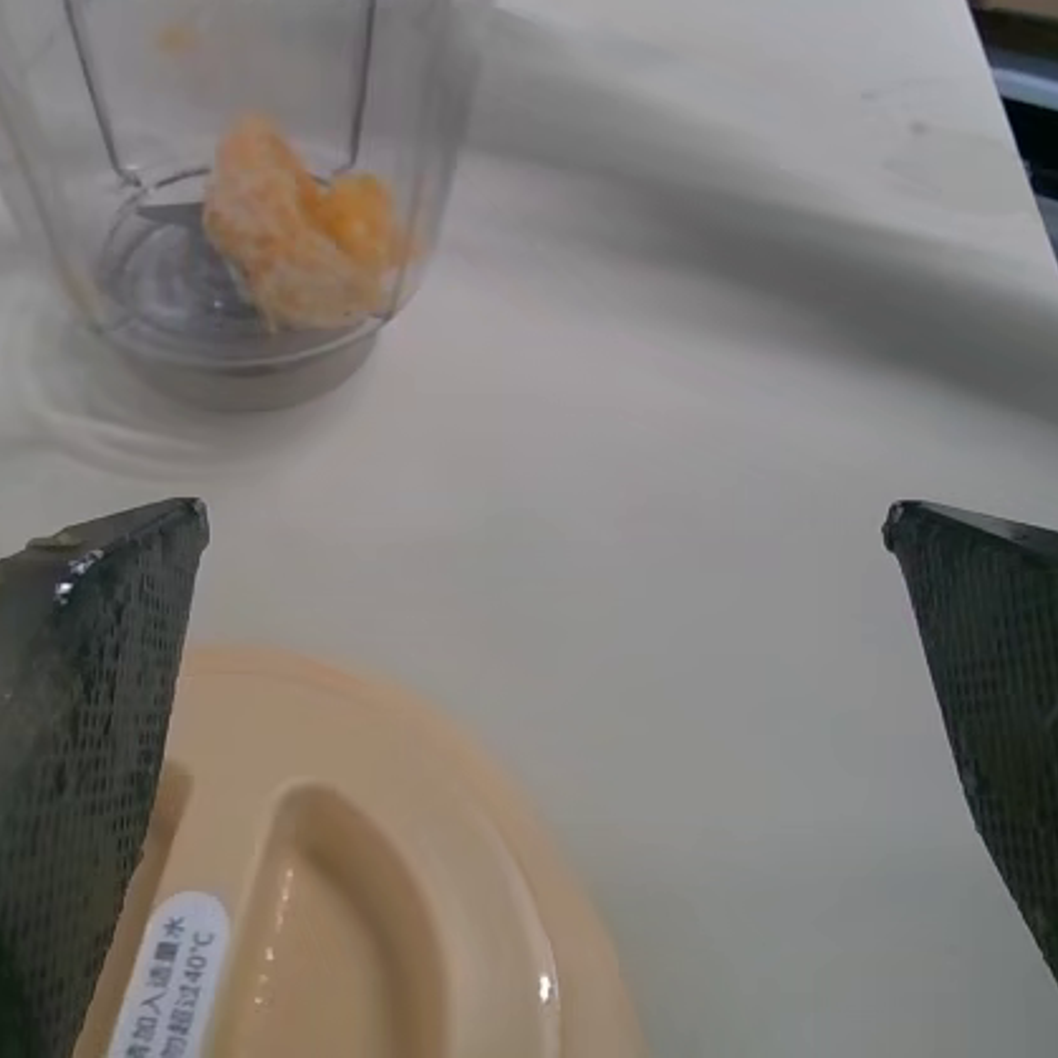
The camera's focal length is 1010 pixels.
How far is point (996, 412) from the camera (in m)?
0.288
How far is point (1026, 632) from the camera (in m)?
0.076
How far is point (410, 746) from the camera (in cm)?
17.5
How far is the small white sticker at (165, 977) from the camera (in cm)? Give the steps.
Physical span: about 1.2 cm
Edges: (134, 969), (212, 989)
Span in the image = sqrt((212 - 134)^2 + (989 - 969)^2) = 81 px
Distance from the camera = focal length * physical span / span in the image = 1010 * 1.2 / 81 = 15.0 cm
